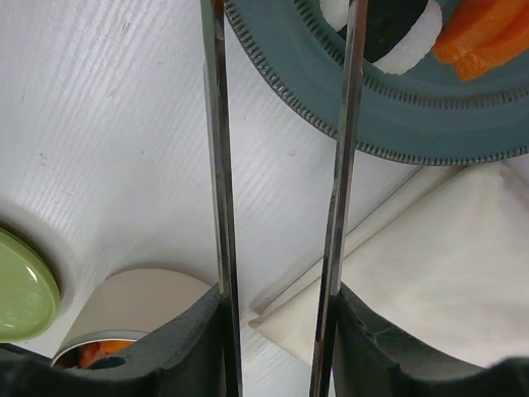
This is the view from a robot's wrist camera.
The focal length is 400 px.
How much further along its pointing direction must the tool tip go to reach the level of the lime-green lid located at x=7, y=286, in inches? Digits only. 2.5
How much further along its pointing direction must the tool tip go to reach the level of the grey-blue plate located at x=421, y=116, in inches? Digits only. 3.3
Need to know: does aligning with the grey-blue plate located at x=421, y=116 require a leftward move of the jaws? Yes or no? No.
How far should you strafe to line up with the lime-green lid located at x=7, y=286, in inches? left: 7.4
